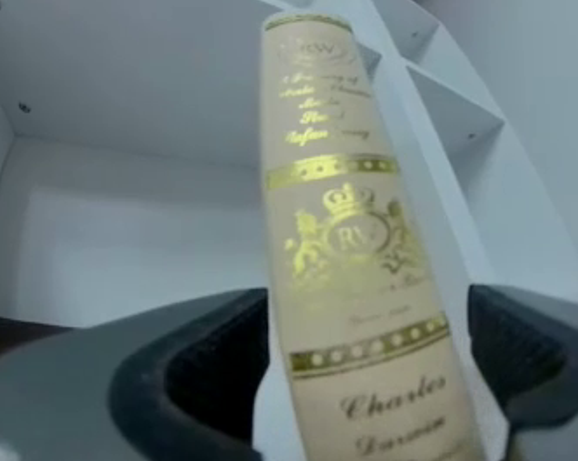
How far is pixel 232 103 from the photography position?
265mm

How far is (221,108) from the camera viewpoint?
270 mm

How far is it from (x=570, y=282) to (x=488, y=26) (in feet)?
2.888

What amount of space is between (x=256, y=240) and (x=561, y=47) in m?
0.911

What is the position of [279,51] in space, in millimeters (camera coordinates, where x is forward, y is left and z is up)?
(96, 8, 74)

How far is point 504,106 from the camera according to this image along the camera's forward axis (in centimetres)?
55.5

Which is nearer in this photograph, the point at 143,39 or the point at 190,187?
the point at 143,39

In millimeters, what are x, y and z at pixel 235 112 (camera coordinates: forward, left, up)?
(277, 64, 126)

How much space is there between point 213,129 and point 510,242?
1.529 ft

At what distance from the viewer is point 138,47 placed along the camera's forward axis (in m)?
0.191

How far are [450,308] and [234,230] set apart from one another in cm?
26.7

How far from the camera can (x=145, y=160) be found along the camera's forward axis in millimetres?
330

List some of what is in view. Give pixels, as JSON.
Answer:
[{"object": "book", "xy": [354, 291]}]

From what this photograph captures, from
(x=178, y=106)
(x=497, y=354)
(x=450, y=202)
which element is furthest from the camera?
(x=178, y=106)

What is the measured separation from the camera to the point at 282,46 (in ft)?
0.313

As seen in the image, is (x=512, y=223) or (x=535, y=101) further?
(x=535, y=101)

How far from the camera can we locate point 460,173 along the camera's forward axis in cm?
40.1

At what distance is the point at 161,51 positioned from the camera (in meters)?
0.197
